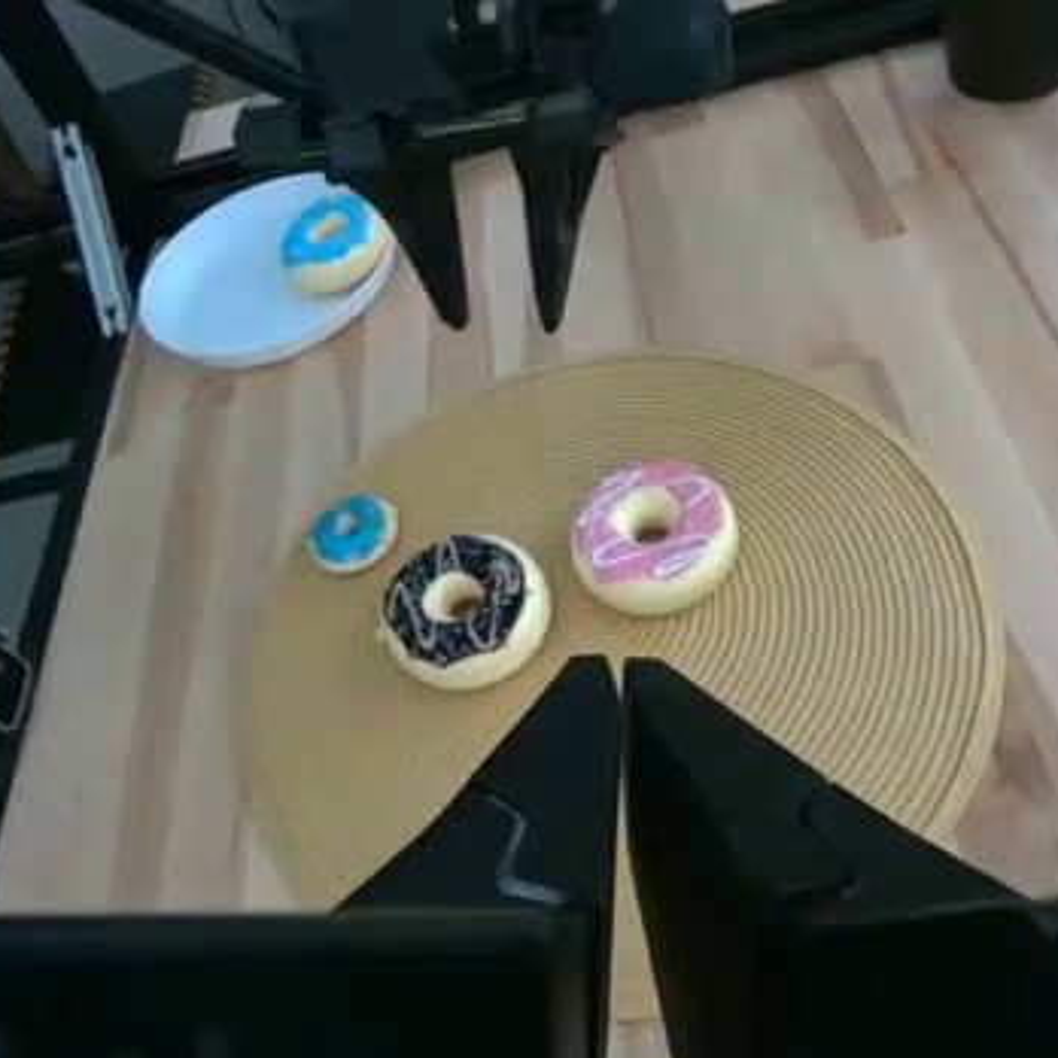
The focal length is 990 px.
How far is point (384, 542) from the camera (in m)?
0.536
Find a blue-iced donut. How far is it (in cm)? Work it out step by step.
Pixel: (351, 536)
Edges: (313, 559), (389, 509)
Size in the image = sqrt((389 - 313)**2 + (559 - 509)**2) = 91 px
True size ~ 4.9 cm
Depth = focal length * true size / size in the image = 990 * 4.9 / 91 = 53.3 cm
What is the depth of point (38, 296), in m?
2.350
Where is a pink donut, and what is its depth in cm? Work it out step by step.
Pixel: (627, 557)
Edges: (577, 528), (728, 515)
Size in the image = sqrt((728 - 577)**2 + (528 - 515)**2) = 152 px
True size ~ 7.3 cm
Depth = focal length * true size / size in the image = 990 * 7.3 / 152 = 47.5 cm
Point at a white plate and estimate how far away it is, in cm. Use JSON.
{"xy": [223, 308], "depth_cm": 70.1}
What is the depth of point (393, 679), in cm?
49.4
